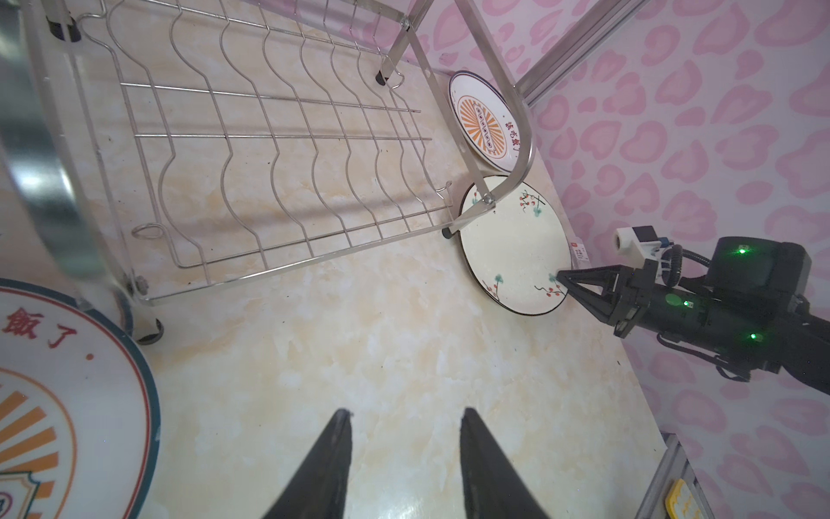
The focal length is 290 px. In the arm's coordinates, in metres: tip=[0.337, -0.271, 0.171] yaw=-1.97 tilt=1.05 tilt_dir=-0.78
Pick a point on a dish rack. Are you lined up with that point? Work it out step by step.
Dish rack: pixel (229, 150)
Where the gripper would land, going straight down: (281, 422)
Error right in the image ~ -0.083 m
Error up in the image ~ 0.204 m
Image right, in the arm's axes = (cos(yaw), sin(yaw)) = (cos(-1.97), sin(-1.97)) = (-0.389, -0.921)
Image up, in the arm's axes = (-sin(yaw), cos(yaw)) = (0.921, -0.389)
Move = error right * image right + error up * image up = -0.083 * (-0.389, -0.921) + 0.204 * (0.921, -0.389) = (0.220, -0.003) m
Target = tip + move = (0.337, -0.271) + (0.220, -0.003) = (0.557, -0.274) m
Length of the move = sqrt(0.220**2 + (-0.003)**2) = 0.220 m
Lined up (within 0.02 m)? 0.220 >= 0.02, so no
